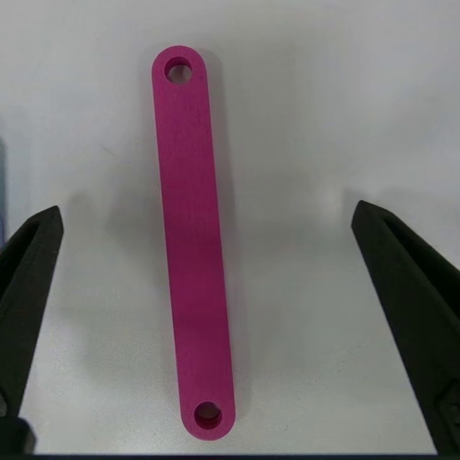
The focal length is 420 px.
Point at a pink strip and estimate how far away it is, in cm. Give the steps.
Location: (193, 243)
Edge pixels: (166, 245), (221, 240)
Size in the image = √((221 − 166)² + (245 − 240)²) = 55 px
Real size ≈ 1.8 cm
Distance from the camera = focal length × real size / size in the image = 420 × 1.8 / 55 = 13.7 cm
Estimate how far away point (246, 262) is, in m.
0.139
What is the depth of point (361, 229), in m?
0.125
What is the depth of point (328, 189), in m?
0.138
